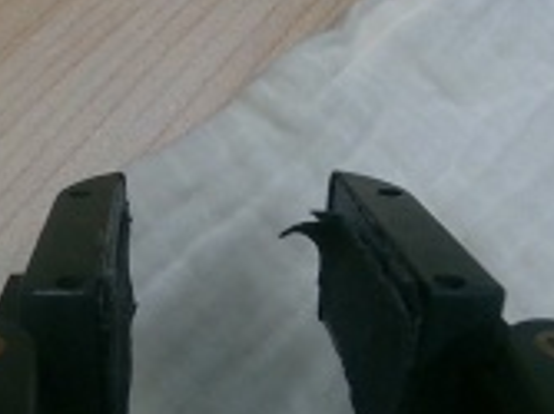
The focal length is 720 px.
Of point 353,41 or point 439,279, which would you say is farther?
point 353,41

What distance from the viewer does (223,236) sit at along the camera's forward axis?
12.8 cm

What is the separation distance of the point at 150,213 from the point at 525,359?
0.239 ft

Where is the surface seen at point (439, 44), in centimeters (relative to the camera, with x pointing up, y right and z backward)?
(3.1, 3.0, -14.5)

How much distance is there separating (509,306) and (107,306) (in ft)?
0.251

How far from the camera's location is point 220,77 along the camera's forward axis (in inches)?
5.47

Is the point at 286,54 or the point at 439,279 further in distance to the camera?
the point at 286,54

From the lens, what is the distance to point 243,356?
0.395 ft

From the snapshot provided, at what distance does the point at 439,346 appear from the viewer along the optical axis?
0.257 ft

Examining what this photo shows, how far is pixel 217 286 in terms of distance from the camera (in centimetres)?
12.4

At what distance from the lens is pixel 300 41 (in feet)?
0.470

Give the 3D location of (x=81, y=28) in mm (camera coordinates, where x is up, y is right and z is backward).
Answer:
(35, -39, -140)

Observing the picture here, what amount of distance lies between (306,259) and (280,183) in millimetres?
15

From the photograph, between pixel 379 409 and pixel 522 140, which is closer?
pixel 379 409

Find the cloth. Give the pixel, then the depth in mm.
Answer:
[535, 110], 142 mm

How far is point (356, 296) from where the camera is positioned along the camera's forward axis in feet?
0.308

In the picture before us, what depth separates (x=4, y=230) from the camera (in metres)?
0.124

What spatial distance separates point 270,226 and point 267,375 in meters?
0.026
